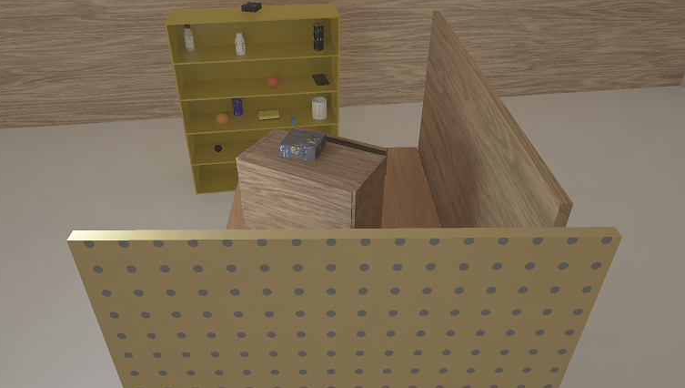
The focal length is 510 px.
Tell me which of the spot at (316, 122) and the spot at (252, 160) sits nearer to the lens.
spot at (252, 160)
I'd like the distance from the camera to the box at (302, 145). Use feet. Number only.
3.5
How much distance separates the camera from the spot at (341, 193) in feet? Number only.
3.2
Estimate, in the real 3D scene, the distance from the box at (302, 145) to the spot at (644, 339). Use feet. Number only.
5.9
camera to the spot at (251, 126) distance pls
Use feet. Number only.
9.0
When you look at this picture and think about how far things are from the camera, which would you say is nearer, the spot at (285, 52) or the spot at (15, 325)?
spot at (15, 325)
